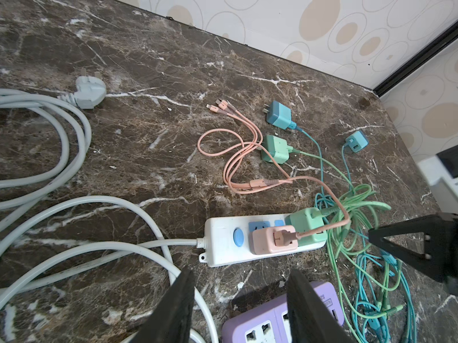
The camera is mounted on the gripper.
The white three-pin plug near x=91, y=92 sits 28.1 centimetres from the gripper's fingertips.
